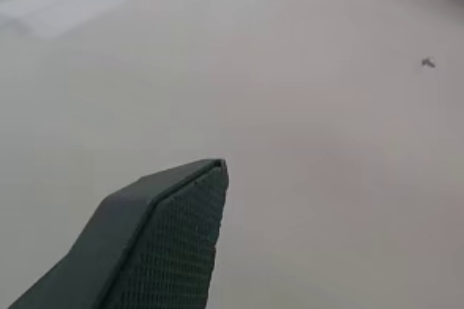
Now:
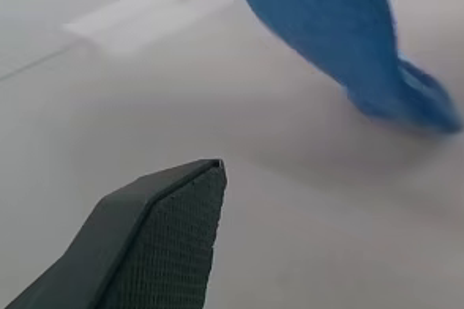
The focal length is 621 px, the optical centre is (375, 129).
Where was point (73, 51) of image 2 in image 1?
[7, 34]
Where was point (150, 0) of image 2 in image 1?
out of view
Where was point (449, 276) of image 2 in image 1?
[338, 235]
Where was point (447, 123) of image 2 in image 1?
moved
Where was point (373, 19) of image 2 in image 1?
moved
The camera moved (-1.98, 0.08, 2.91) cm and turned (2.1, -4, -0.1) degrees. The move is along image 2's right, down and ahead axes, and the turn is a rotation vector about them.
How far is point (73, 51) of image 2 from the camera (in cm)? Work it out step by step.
In image 1: (7, 34)
Lens distortion: too large to triangulate
Depth ≈ 31.7 cm
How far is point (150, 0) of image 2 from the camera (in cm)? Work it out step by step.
In image 1: out of view, so can't triangulate
Depth ≈ 36.2 cm
